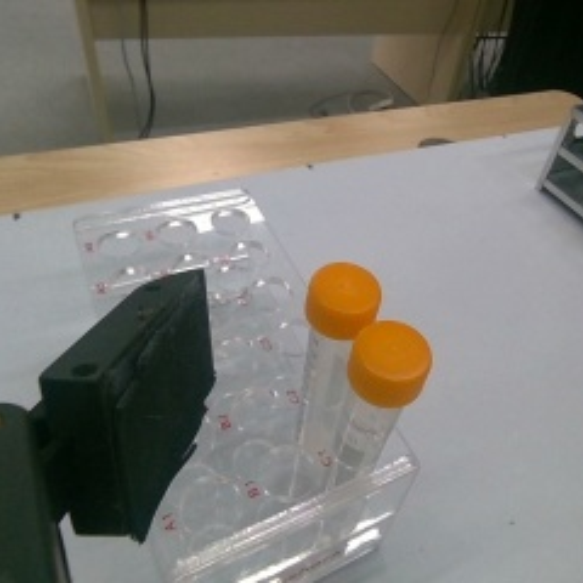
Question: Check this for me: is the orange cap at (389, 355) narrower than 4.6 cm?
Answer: Yes.

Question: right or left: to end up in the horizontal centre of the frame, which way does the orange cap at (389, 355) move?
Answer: left

